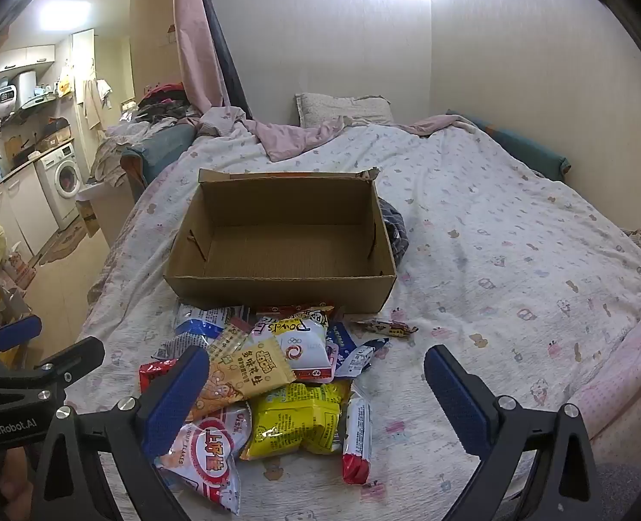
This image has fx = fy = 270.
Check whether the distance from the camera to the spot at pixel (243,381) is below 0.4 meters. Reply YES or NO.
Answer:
YES.
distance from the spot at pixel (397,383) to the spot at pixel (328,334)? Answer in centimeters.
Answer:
approx 10.0 centimeters
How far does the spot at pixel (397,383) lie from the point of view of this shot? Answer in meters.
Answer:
0.256 meters from the camera.
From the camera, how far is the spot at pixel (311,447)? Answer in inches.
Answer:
About 7.5 inches from the camera.
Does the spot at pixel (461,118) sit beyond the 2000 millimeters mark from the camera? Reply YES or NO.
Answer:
NO.
